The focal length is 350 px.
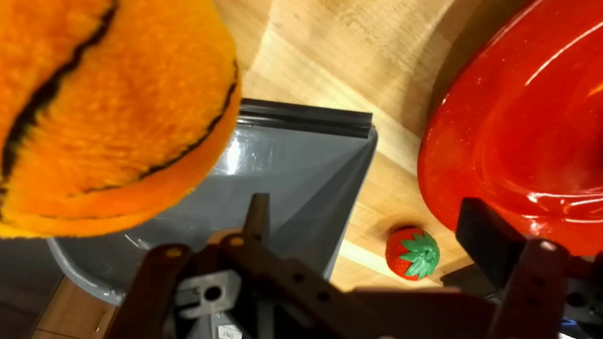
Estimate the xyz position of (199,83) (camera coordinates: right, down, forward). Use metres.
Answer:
(-0.036, -0.030, 0.121)

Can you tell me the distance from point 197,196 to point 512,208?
0.239m

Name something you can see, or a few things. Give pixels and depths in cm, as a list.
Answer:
- toy strawberry [412,256]: 28.0 cm
- grey dustpan [302,164]: 24.3 cm

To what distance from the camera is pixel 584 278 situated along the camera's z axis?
0.110 m

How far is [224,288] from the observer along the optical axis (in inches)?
4.41

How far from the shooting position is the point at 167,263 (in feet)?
0.327

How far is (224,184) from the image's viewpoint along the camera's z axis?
0.868ft

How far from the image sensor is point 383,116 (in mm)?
214

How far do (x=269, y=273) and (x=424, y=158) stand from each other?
0.145 metres

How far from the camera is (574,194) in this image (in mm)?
241

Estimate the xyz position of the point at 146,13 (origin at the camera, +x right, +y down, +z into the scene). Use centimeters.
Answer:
(-4.8, -4.9, 10.7)

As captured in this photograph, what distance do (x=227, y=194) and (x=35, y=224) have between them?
15.6 cm

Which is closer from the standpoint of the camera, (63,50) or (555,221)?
(63,50)

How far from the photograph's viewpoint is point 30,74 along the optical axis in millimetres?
95

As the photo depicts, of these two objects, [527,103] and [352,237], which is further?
[352,237]

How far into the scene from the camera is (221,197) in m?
0.282

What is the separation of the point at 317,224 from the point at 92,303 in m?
1.941
